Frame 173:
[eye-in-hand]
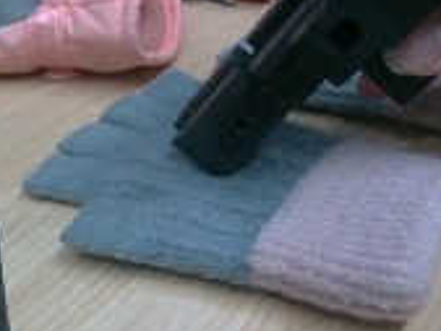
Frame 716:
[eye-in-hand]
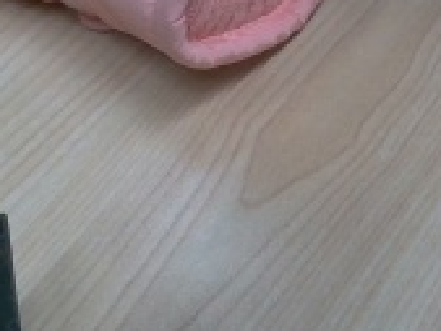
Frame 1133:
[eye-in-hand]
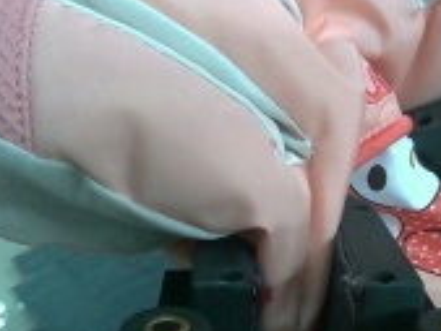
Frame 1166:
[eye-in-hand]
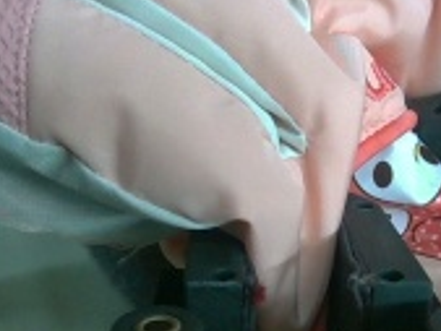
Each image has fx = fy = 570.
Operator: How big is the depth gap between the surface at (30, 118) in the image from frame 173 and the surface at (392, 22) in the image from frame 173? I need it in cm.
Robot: Approximately 10.9 centimeters.
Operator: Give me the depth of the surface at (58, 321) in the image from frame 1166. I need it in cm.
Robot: Approximately 15.7 centimeters.
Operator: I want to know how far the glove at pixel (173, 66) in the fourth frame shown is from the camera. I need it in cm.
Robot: Approximately 7.3 centimeters.
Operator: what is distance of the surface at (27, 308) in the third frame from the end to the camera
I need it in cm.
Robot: Approximately 12.5 centimeters.
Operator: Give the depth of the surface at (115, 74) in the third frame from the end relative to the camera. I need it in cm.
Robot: Approximately 17.2 centimeters.
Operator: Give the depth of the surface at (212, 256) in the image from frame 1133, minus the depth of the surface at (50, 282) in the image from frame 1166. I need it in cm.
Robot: -8.1 centimeters.
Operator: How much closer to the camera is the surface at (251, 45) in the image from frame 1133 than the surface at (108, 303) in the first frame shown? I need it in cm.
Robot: 9.4 centimeters.
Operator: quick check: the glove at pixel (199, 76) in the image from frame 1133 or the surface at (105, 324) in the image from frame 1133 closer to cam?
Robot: The glove at pixel (199, 76) in the image from frame 1133.
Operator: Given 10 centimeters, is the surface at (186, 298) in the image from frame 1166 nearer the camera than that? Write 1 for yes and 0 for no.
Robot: 1
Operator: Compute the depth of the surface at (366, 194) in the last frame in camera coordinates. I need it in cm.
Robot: Approximately 9.9 centimeters.
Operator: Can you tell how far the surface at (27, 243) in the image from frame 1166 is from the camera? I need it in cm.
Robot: Approximately 16.2 centimeters.
